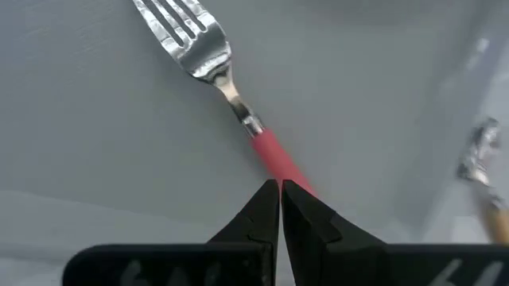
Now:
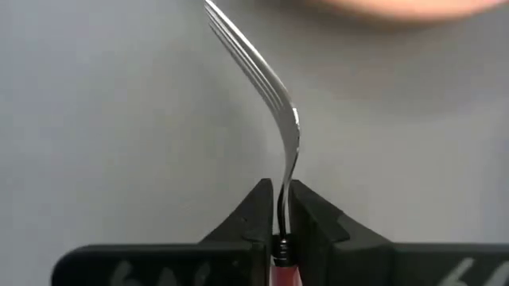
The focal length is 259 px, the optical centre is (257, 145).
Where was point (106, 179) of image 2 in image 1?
[98, 84]
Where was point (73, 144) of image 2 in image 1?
[61, 50]
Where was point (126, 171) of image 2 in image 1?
[115, 78]
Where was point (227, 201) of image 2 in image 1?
[208, 107]
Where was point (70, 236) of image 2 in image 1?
[72, 134]
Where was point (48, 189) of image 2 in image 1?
[45, 91]
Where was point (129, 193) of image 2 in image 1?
[120, 97]
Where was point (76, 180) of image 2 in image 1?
[70, 84]
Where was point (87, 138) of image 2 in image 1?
[74, 44]
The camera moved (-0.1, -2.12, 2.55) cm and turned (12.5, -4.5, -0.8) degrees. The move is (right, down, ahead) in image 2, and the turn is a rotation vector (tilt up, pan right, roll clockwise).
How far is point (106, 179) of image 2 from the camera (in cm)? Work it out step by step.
Match in image 1: (98, 84)
Lens distortion: small
With the camera's turn undone = (98, 84) rotated by (-12.5, 4.5, 0.8) degrees = (129, 141)
Parallax in y = 141 - 179 = -38 px
Pixels from centre = 141 - 145 = -4 px
Depth = (focal length * move down - pixels from centre * move ahead) / parallax = (259 * (-2.12) - (-4) * 2.55) / (-38) = (-549.08 - (-10.2)) / (-38) = -538.88 / (-38) = 14.2 cm
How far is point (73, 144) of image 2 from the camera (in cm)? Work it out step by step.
Match in image 1: (61, 50)
Lens distortion: small
With the camera's turn undone = (61, 50) rotated by (-12.5, 4.5, 0.8) degrees = (101, 111)
Parallax in y = 111 - 144 = -33 px
Pixels from centre = 111 - 145 = -34 px
Depth = (focal length * move down - pixels from centre * move ahead) / parallax = (259 * (-2.12) - (-34) * 2.55) / (-33) = (-549.08 - (-86.7)) / (-33) = -462.38 / (-33) = 14.0 cm
